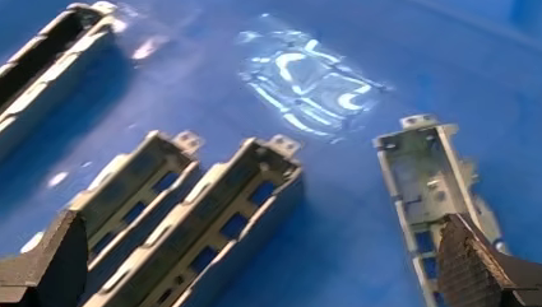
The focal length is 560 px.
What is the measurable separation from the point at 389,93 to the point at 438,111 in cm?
2.5

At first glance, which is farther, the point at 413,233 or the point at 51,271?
the point at 413,233

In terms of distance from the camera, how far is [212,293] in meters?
0.220

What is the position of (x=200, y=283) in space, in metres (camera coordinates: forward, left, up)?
(0.210, 0.027, -0.050)

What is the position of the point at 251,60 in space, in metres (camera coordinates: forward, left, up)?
(0.310, 0.011, 0.050)

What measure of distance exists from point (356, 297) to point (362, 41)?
0.147 meters

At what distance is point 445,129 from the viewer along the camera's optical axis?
0.234 metres

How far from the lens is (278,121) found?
281 millimetres

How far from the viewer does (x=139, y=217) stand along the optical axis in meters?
0.243

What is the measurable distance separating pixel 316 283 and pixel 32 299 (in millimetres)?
136

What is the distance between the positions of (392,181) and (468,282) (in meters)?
0.090

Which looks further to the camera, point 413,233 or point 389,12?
point 389,12

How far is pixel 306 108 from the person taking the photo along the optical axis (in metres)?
0.283

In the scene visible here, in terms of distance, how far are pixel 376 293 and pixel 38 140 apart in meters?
0.192

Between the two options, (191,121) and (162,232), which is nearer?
(162,232)

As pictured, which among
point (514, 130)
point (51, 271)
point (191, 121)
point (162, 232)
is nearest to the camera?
point (51, 271)

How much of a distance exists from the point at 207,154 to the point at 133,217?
4.9cm

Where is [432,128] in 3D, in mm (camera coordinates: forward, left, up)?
(236, -66, 10)

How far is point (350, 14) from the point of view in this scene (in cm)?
32.1

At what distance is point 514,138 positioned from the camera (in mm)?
256

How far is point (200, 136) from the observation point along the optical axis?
0.922 feet

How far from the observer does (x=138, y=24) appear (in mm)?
343

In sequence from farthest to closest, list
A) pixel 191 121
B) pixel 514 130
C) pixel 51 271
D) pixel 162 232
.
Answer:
pixel 191 121
pixel 514 130
pixel 162 232
pixel 51 271
